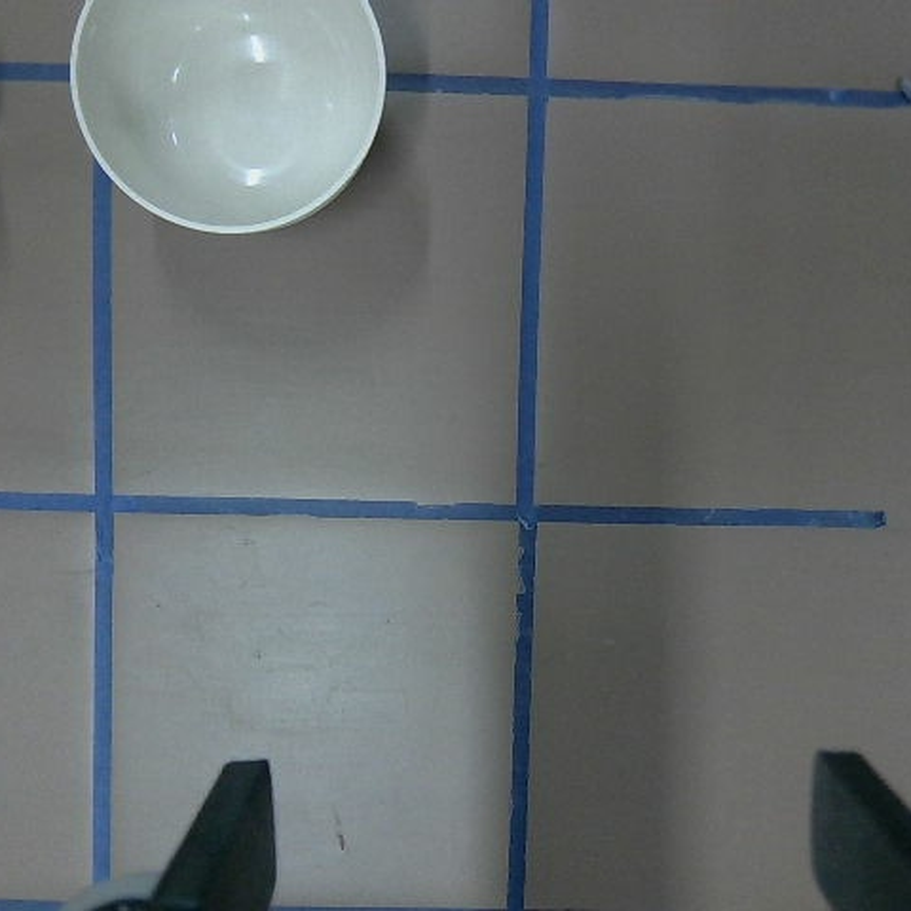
wrist-cam end effector alignment to the bowl at (228,112): 14.7 centimeters left, 21.0 centimeters up.
the bowl at (228,112) along-axis distance ahead of gripper: 34.9 centimeters.
